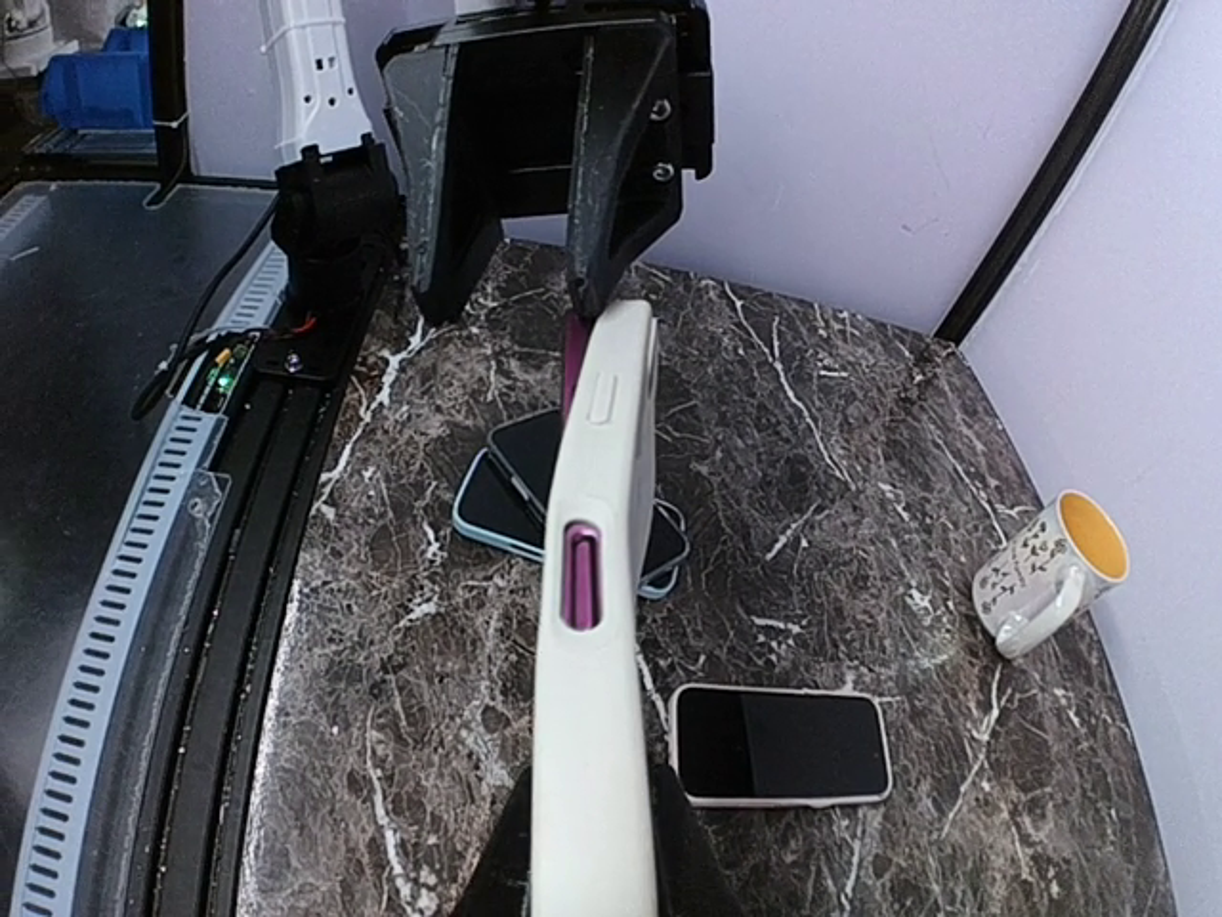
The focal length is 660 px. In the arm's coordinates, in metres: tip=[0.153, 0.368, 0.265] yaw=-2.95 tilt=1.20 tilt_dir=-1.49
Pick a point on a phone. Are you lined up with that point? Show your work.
Phone: at (579, 572)
Where the gripper would land if it went straight down: (458, 891)
Error right in the picture ≈ -0.010 m, ignoring height (the point only appears right of the landing spot because of the viewpoint)
Error up in the picture ≈ 0.020 m
Picture right, in the arm's axes = (cos(yaw), sin(yaw)) = (cos(-2.95), sin(-2.95)) = (-0.982, -0.190)
Picture up, in the arm's axes = (-sin(yaw), cos(yaw)) = (0.190, -0.982)
Move = error right · picture right + error up · picture up = -0.010 · (-0.982, -0.190) + 0.020 · (0.190, -0.982) = (0.014, -0.018) m
Target = tip + move = (0.153, 0.368) + (0.014, -0.018) = (0.167, 0.350) m
Distance to move = √(0.014² + (-0.018)²) = 0.023 m
Lined up (within 0.02 m)? 0.023 ≥ 0.02, so no
